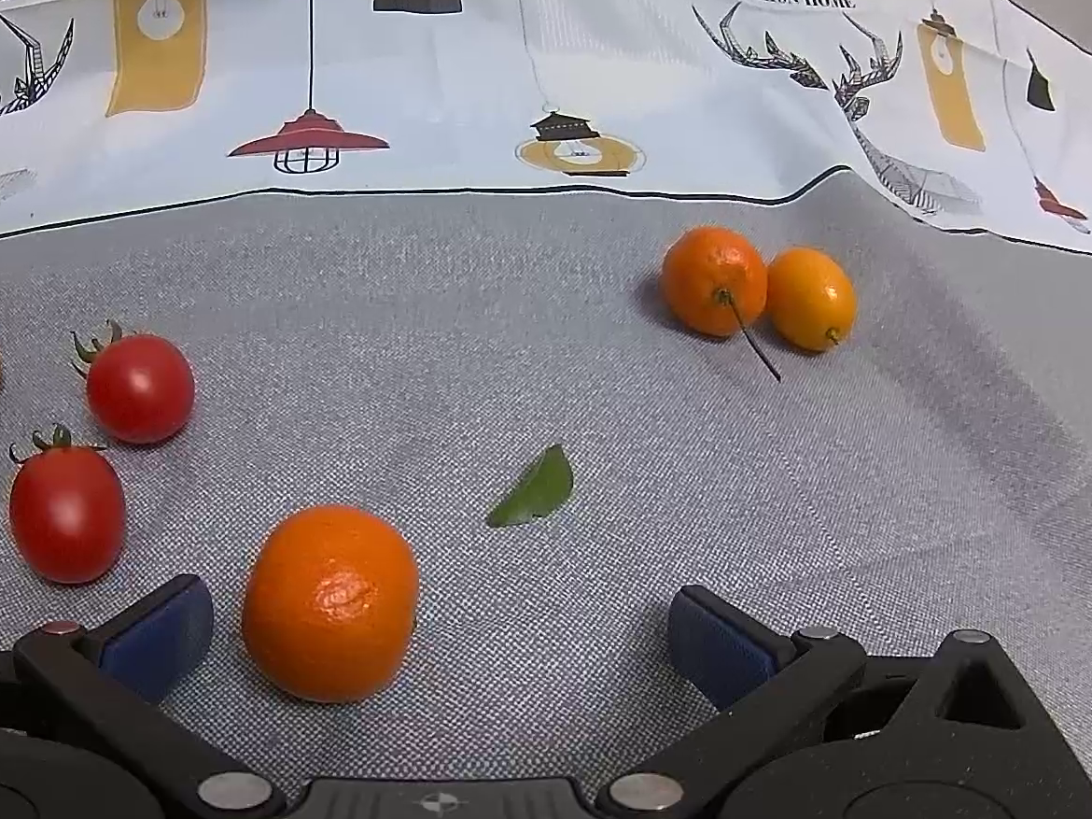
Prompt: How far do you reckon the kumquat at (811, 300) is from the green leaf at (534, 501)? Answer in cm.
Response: 13.6

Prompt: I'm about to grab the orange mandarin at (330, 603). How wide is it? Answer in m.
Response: 0.032

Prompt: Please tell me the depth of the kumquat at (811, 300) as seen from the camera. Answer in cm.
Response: 22.4

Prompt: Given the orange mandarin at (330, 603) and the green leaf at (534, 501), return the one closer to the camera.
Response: orange mandarin

